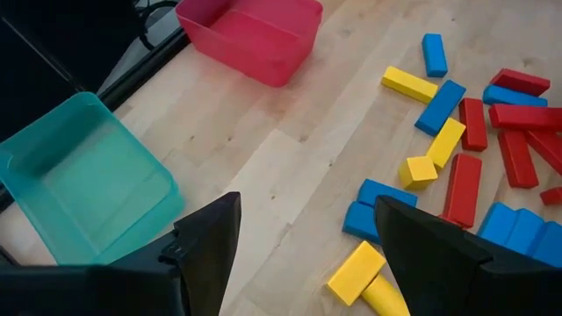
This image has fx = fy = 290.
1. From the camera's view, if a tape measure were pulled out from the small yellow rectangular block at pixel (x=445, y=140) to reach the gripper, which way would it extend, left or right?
left
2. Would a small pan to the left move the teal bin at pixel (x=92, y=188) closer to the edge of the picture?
no
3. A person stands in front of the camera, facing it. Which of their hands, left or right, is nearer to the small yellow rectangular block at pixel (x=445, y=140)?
left
